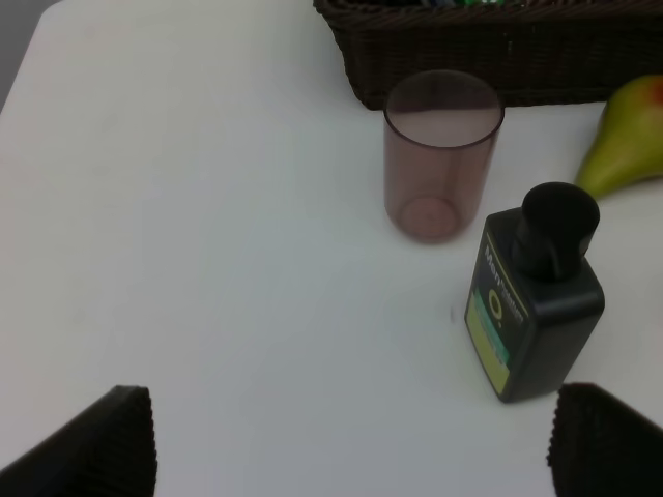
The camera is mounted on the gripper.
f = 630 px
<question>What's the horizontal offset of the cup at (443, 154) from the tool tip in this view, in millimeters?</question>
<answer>right by 55 millimeters</answer>
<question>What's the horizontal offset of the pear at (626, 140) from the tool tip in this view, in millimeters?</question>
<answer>right by 180 millimeters</answer>
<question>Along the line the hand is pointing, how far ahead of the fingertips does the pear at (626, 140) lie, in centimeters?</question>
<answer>29.2 centimeters</answer>
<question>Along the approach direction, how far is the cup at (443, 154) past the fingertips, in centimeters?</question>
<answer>22.8 centimeters</answer>
